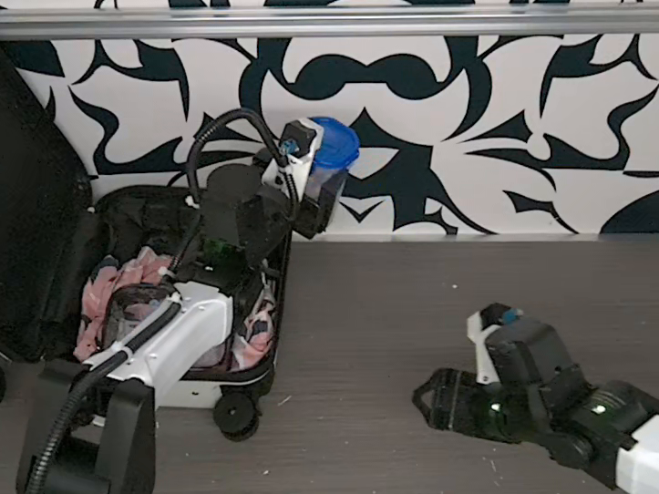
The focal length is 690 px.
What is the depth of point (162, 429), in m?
1.00
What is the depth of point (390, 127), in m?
1.11
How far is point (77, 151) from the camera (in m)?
1.13
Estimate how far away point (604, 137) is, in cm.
113.2
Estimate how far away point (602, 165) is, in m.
1.21
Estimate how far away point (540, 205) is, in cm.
124.6
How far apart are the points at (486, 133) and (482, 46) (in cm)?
15.6
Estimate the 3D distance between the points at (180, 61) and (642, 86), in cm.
70.8
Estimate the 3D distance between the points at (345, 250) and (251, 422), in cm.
41.8
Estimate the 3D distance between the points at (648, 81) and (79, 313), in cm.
93.6
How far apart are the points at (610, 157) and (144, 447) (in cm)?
94.2
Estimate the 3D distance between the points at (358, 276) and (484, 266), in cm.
23.5
